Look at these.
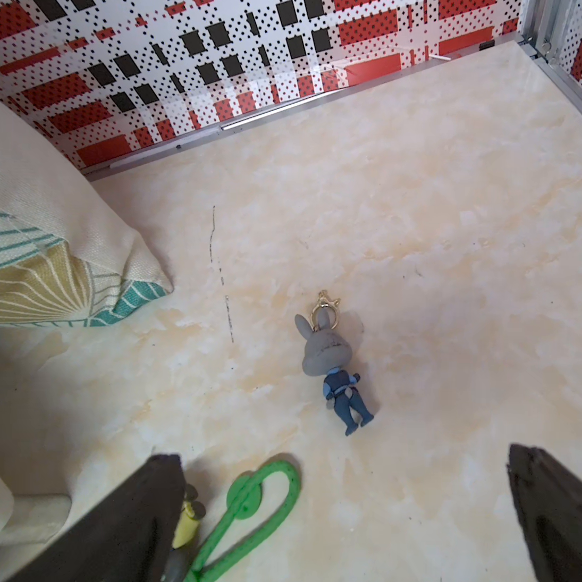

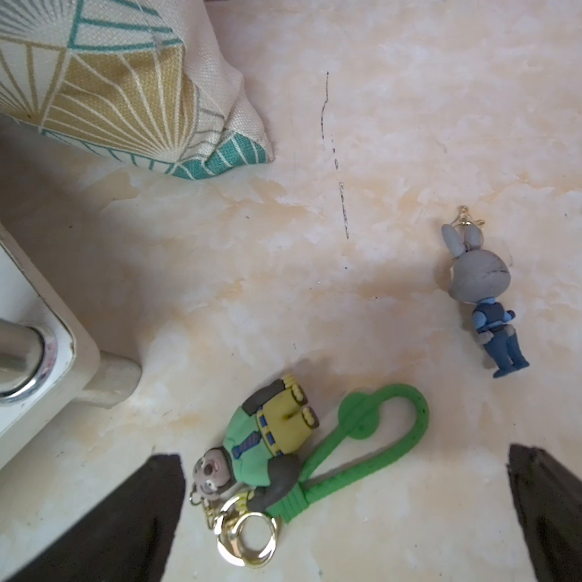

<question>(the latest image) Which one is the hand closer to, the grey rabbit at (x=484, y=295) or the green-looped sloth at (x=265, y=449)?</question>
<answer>The green-looped sloth</answer>
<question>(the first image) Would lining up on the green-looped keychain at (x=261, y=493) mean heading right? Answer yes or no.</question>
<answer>No</answer>
